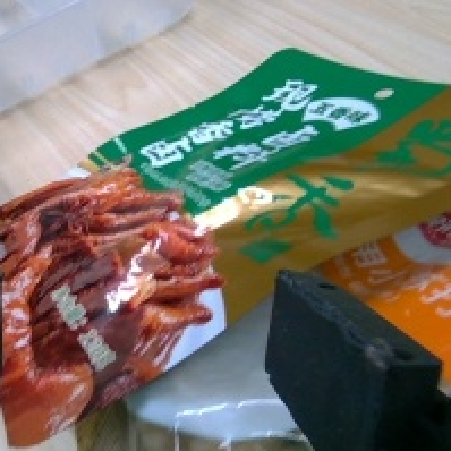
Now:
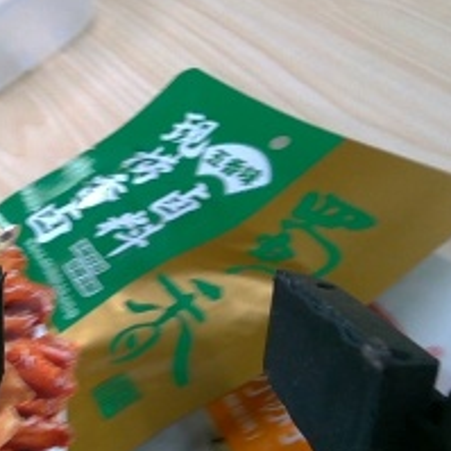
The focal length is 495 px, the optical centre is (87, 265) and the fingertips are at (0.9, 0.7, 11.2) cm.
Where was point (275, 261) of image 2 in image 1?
[397, 166]
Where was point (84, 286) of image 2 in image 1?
[213, 185]
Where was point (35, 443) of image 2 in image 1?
[181, 292]
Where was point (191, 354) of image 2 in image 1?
[331, 225]
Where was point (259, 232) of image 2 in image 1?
[377, 149]
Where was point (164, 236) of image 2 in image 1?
[281, 156]
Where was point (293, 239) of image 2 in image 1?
[413, 151]
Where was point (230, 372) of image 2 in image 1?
[373, 235]
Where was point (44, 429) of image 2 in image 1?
[189, 283]
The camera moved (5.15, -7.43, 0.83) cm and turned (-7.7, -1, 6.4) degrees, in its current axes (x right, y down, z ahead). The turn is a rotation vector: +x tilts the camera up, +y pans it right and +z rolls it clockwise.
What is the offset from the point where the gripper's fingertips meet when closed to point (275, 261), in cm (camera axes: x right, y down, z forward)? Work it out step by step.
Same point in image 1: (397, 166)
Lens distortion: small
Corrected for the turn = (397, 166) rotated by (7.7, 1, -6.4) degrees = (405, 56)
Shift in y = 56 - 261 = -205 px
Pixels from centre = 56 - 265 = -209 px
Depth = (focal length * move down - pixels from centre * move ahead) / shift = (495 * (-7.43) - (-209) * 0.83) / (-205) = (-3677.85 - (-173.47)) / (-205) = -3504.38 / (-205) = 17.1 cm
Right of the camera = (x - centre x) * depth / focal length = (275 - 87) * 17.1 / 495 = 6.5 cm
Down from the camera = (y - centre y) * depth / focal length = (261 - 265) * 17.1 / 495 = -0.1 cm
From the fingertips = (right, down, depth) - fingertips = (6.5, -0.1, 17.1) - (0.9, 0.7, 11.2) = (5.6, -0.8, 5.9) cm
Between the fingers? no
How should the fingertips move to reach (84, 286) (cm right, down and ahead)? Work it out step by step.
Same point in image 1: (213, 185)
Lens distortion: small
Corrected for the turn = (213, 185) rotated by (7.7, 1, -6.4) degrees = (213, 100)
Shift in y = 100 - 286 = -186 px
Pixels from centre = 100 - 265 = -165 px
Depth = (focal length * move down - pixels from centre * move ahead) / shift = (495 * (-7.43) - (-165) * 0.83) / (-186) = (-3677.85 - (-136.95)) / (-186) = -3540.9 / (-186) = 19.0 cm
Right of the camera = (x - centre x) * depth / focal length = (84 - 87) * 19.0 / 495 = -0.1 cm
Down from the camera = (y - centre y) * depth / focal length = (286 - 265) * 19.0 / 495 = 0.8 cm
From the fingertips = (right, down, depth) - fingertips = (-0.1, 0.8, 19.0) - (0.9, 0.7, 11.2) = (-1.0, 0.1, 7.8) cm
Between the fingers? no
